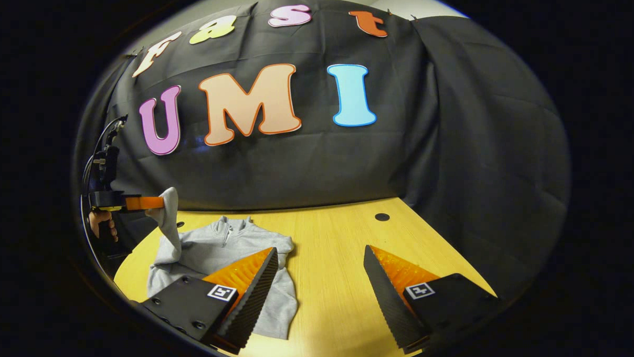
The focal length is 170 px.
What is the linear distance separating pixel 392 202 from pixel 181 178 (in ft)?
3.19

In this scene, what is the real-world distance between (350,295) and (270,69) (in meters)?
0.84

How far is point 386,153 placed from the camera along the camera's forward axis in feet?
2.13

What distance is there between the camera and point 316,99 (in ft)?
1.88

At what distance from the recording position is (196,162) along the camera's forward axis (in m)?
0.58

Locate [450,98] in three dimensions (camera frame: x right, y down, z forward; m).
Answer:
(0.634, -0.437, 0.524)

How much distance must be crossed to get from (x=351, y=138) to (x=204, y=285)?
64.8 cm

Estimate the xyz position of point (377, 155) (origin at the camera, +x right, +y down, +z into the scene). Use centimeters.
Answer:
(24.3, -10.8, 64.8)

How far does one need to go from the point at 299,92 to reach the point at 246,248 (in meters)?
0.64

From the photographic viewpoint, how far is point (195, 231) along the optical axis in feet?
1.70

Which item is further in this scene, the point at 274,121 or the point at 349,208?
the point at 349,208

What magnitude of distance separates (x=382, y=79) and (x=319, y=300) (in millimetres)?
879

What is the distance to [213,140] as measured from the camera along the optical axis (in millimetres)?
558

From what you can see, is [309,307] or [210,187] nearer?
[309,307]

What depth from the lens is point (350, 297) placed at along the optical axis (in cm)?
27.7

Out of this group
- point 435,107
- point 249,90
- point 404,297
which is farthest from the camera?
point 435,107

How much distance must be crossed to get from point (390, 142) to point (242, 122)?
58.9cm

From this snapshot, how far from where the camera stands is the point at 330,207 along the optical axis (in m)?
0.71

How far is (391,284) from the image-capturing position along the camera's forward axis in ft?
0.25

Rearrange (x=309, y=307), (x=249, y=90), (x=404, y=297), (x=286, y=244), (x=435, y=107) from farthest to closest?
(x=435, y=107), (x=249, y=90), (x=286, y=244), (x=309, y=307), (x=404, y=297)

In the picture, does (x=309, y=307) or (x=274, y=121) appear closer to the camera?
(x=309, y=307)

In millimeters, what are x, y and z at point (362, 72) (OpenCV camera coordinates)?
(185, -497, 549)

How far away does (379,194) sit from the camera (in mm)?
714
